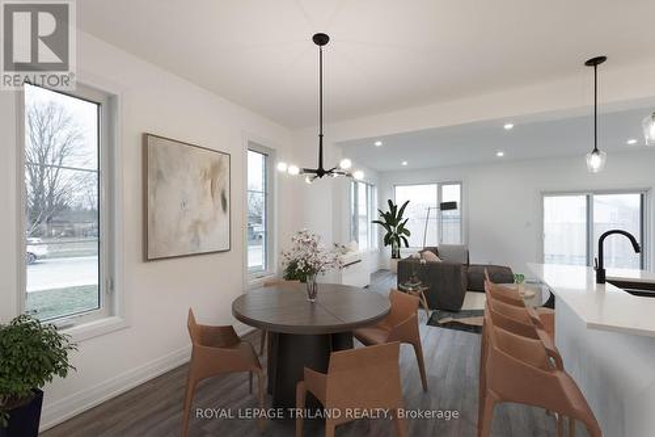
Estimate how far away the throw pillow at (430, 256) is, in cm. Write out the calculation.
Edges: (420, 258), (441, 260)
Real span ≈ 37.1 cm
Span in the image = √((441 − 420)² + (260 − 258)²) = 21 px
Focal length ≈ 300 px
Distance from the camera = focal length × real span ÷ span in the image = 300 × 37.1 ÷ 21 = 530.0 cm
